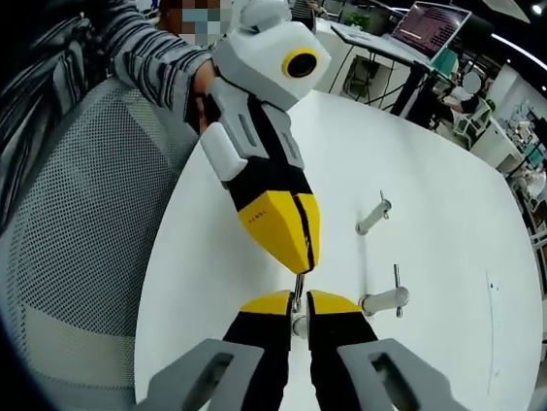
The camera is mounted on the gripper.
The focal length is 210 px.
What's the depth to pixel x=285, y=274, in inches?
about 8.3 inches
Work out which of pixel x=297, y=111 and pixel x=456, y=120 is closer to the camera.
pixel x=297, y=111
What depth does the camera see pixel x=241, y=127 at, in inches?
about 4.4 inches
how far pixel x=267, y=310 from pixel x=241, y=127
Use inches.
about 3.9 inches
